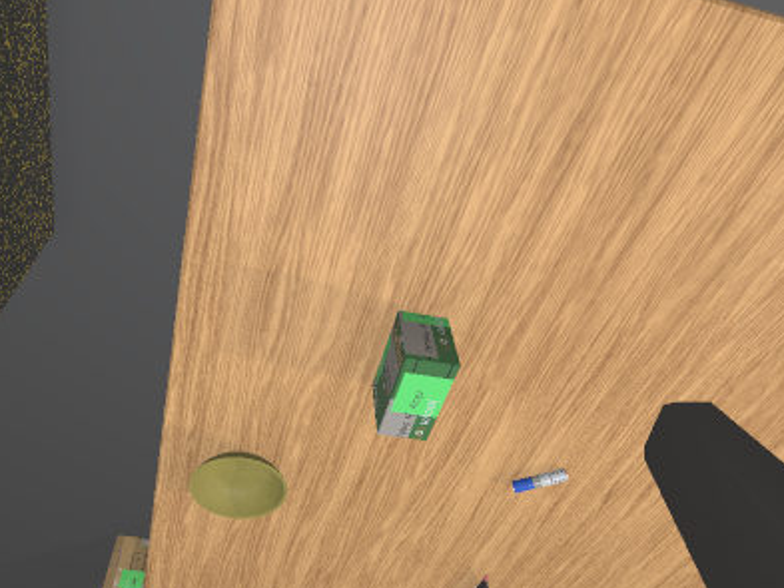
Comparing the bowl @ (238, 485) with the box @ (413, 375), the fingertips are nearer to the box.
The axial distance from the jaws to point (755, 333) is 27.3 cm.
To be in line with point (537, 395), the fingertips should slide 17.1 cm right.
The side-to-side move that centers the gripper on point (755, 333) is 30.7 cm right.
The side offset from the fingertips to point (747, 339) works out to 30.4 cm right.
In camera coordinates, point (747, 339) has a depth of 43.2 cm.
